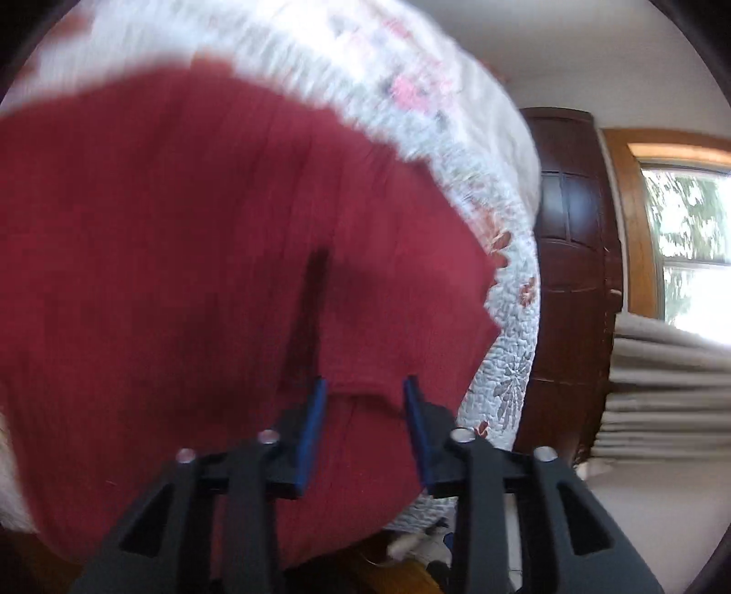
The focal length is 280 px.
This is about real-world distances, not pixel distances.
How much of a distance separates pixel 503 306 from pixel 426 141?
33.1cm

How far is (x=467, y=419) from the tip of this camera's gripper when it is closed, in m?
0.435

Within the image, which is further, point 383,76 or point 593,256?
point 593,256

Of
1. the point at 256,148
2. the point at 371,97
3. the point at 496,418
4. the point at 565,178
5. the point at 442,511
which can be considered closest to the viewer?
the point at 256,148

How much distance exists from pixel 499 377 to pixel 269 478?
0.550 metres

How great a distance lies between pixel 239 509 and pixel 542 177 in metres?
1.426

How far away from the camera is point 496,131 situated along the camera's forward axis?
752 millimetres

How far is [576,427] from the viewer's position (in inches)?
29.19

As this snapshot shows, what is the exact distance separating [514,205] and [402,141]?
28.8 centimetres

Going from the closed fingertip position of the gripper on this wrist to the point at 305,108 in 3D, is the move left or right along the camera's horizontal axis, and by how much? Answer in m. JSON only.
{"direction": "left", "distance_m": 0.032}

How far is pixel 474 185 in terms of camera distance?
1.296 ft

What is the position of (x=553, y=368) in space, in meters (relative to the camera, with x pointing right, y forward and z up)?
(0.688, 0.848, -0.206)

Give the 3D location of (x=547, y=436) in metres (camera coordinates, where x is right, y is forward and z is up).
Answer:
(0.669, 0.798, -0.459)

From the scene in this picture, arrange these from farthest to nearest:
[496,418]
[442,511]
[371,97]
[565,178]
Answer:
[565,178] > [496,418] > [442,511] > [371,97]

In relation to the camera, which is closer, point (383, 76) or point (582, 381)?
point (383, 76)

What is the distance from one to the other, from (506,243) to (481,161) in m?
0.159

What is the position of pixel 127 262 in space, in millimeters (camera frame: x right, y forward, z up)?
(-91, 76, 19)

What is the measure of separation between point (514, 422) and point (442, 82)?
965 millimetres

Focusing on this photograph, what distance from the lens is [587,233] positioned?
85.1 cm

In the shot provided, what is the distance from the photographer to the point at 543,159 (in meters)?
0.987

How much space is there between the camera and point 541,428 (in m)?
0.817

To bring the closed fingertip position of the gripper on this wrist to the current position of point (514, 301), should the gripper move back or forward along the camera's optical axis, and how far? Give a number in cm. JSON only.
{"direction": "forward", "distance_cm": 37.4}

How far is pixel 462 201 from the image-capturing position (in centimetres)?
35.4

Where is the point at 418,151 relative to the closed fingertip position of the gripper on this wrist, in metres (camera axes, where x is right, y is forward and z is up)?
(0.075, 0.216, 0.264)

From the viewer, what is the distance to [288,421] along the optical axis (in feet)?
0.293

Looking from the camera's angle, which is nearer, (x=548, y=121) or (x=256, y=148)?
(x=256, y=148)

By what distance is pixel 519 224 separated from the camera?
0.495 meters
